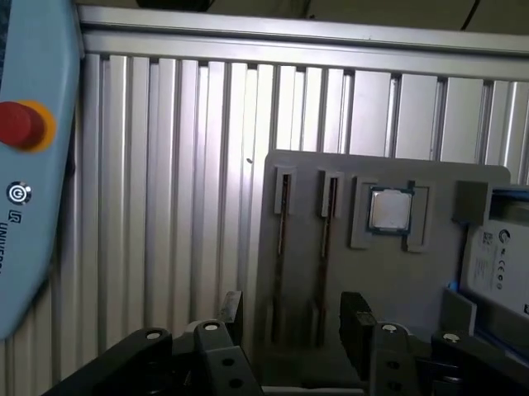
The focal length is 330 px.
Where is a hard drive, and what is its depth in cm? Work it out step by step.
Location: (496, 261)
Endpoints: (494, 219), (494, 302)
Size in pixels = 302 − 219 = 83 px
Physical size ≈ 6.0 cm
Depth = focal length × physical size ÷ size in pixels = 330 × 6.0 ÷ 83 = 23.9 cm
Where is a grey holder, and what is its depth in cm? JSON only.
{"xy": [388, 289], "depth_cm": 27.6}
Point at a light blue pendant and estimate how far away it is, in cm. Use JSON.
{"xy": [32, 165], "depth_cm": 23.4}
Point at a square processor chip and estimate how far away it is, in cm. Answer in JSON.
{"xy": [389, 209], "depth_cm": 25.9}
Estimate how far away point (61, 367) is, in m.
0.28
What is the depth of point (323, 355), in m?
0.28
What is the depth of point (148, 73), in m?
0.26
